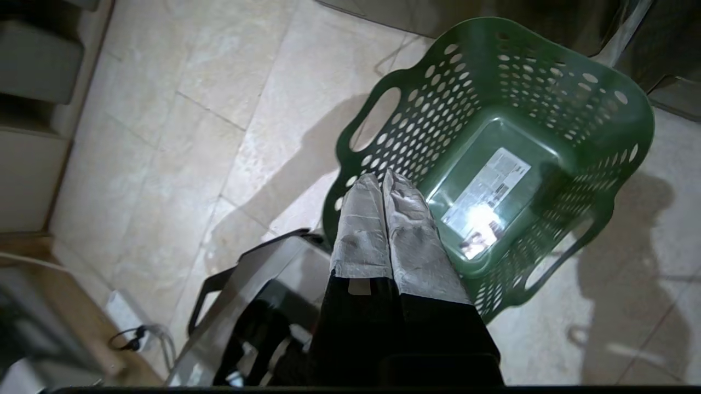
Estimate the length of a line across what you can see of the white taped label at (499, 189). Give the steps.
Actual size ~ 19.7 cm
Edge pixels: (462, 237), (523, 161)
Size in pixels = sqrt((523 - 462)**2 + (237 - 161)**2) = 97 px
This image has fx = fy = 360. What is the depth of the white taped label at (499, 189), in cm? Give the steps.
Depth = focal length * actual size / size in pixels = 360 * 19.7 / 97 = 73.1 cm
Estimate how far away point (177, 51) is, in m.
1.208
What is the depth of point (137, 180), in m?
1.277
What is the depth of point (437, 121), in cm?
64.9
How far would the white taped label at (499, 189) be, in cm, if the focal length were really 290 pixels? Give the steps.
Depth = focal length * actual size / size in pixels = 290 * 19.7 / 97 = 58.9 cm
